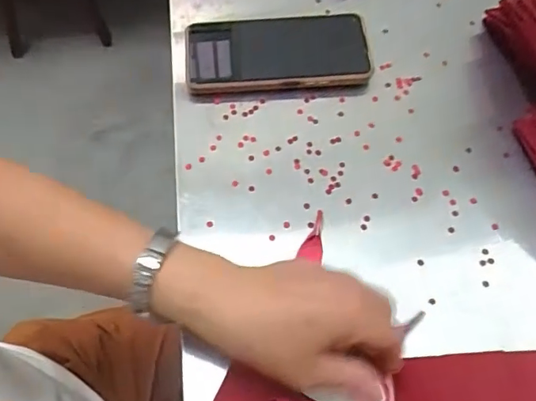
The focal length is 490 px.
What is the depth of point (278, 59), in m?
0.43
